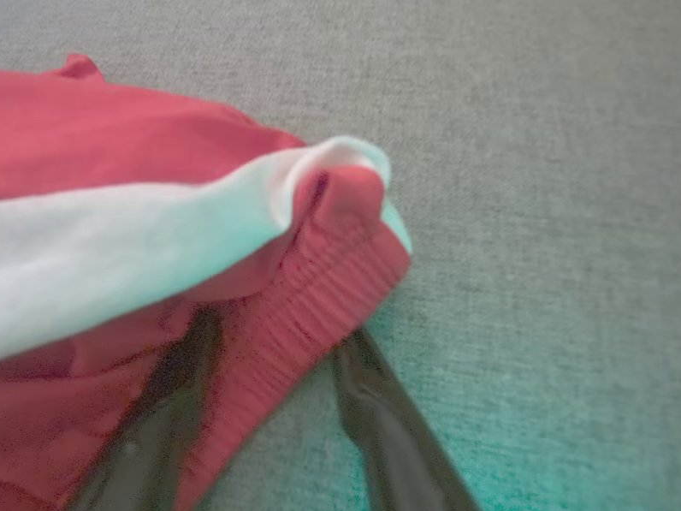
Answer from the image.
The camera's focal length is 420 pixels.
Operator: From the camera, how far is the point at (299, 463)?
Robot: 88 millimeters
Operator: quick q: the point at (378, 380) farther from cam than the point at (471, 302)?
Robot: no
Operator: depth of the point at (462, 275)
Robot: 110 millimeters
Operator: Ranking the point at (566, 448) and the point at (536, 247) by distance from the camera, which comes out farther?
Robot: the point at (536, 247)
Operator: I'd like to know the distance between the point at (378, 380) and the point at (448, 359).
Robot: 22 millimeters
